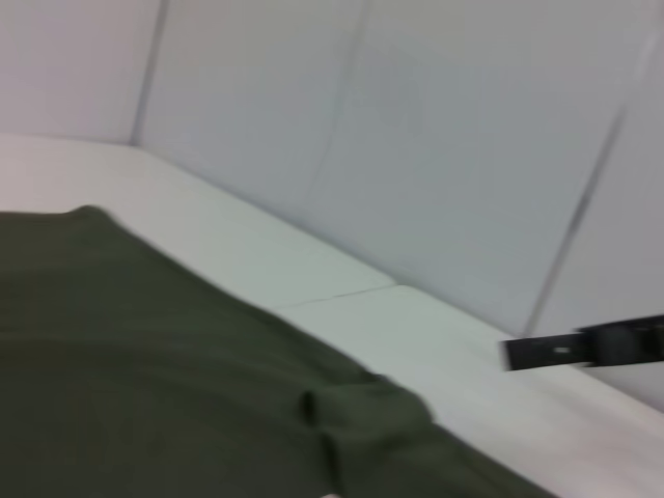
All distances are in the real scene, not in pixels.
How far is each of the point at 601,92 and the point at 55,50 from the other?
774mm

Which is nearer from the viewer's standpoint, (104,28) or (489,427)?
(489,427)

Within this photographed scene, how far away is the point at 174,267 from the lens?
65.3 cm

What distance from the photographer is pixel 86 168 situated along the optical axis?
91.2cm

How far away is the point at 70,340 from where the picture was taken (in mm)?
452

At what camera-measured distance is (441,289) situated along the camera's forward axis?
2.944 feet

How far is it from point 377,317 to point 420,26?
0.427 meters

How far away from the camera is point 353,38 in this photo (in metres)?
0.940

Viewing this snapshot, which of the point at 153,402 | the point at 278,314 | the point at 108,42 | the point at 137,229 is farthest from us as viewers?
the point at 108,42

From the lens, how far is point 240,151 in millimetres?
1062

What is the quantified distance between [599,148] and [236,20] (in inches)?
23.72

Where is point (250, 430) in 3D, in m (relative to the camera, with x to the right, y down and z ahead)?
(-0.049, 0.117, 0.418)

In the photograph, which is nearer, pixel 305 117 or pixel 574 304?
pixel 574 304

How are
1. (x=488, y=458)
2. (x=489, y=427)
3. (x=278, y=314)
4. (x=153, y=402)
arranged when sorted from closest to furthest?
1. (x=153, y=402)
2. (x=488, y=458)
3. (x=489, y=427)
4. (x=278, y=314)

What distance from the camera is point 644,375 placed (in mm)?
771

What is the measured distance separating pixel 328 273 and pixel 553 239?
0.293 meters

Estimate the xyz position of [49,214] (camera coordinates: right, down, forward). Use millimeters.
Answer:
(-294, -42, 680)

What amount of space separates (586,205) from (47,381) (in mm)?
650

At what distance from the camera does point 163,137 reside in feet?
3.751

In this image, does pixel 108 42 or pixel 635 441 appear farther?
pixel 108 42

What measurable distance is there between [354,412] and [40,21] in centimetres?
78.6

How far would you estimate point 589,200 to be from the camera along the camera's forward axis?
790 millimetres

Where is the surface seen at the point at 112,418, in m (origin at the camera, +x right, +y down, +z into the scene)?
(-0.129, 0.100, 0.386)
